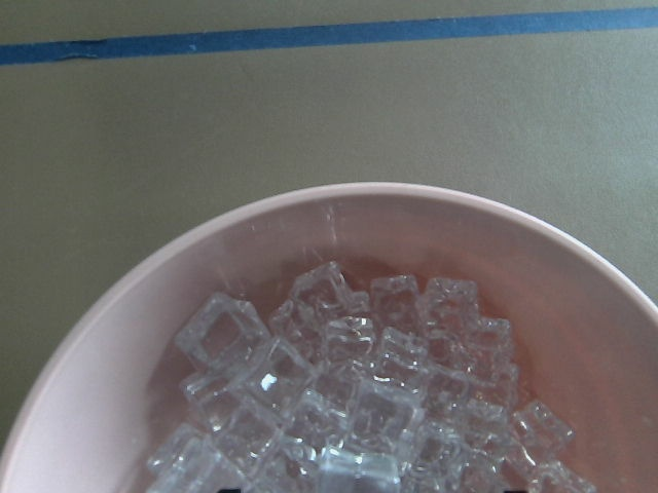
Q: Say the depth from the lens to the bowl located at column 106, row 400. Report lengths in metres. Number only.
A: 0.153
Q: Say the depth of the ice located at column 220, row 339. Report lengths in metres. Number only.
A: 0.181
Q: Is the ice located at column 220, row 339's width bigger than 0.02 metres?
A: yes
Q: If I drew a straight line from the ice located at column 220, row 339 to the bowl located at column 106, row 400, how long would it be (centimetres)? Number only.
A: 4.4
